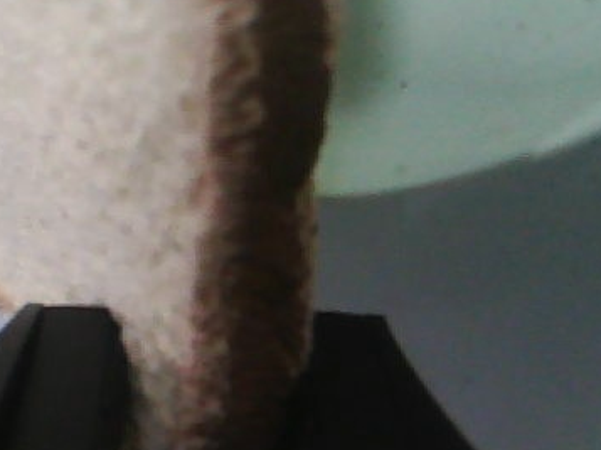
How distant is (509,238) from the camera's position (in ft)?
0.414

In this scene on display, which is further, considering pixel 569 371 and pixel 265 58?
pixel 569 371

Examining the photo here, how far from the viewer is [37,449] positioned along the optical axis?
0.275 feet

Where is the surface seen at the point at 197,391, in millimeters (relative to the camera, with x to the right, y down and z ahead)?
(-11, 19, 92)

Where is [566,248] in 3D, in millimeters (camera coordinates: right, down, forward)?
(37, 3, 122)

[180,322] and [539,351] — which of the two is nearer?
[180,322]

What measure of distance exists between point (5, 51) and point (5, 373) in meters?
0.039

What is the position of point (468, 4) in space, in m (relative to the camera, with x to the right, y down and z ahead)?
(0.022, -0.030, 0.113)

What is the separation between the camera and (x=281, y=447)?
0.100 meters

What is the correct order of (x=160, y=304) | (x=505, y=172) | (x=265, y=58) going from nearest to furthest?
(x=265, y=58) → (x=160, y=304) → (x=505, y=172)

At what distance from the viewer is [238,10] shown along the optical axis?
0.069m

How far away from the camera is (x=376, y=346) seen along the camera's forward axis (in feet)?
0.345

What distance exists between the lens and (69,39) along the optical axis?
0.285 feet

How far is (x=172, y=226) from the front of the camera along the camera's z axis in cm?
8.6

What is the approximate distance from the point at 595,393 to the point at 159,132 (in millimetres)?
78

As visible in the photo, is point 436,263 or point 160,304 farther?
point 436,263

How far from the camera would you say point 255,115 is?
7.4cm

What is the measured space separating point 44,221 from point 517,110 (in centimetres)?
6.7

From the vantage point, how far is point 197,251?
8.3 cm

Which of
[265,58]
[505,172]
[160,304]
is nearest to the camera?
[265,58]

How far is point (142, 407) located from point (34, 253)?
0.032 meters

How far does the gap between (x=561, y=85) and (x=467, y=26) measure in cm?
1.4

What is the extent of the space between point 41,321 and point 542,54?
7.4 centimetres
